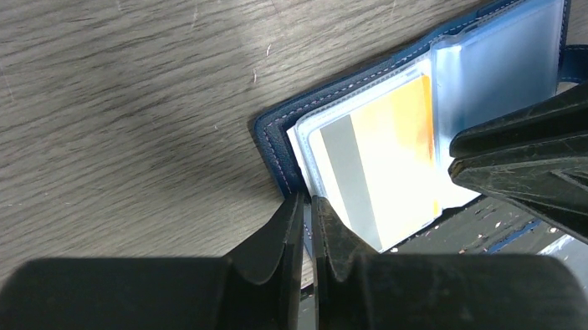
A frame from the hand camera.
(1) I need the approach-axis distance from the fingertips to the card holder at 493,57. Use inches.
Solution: 1.9 inches.
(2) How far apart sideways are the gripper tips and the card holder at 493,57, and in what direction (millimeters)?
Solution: Right: 79 millimeters.
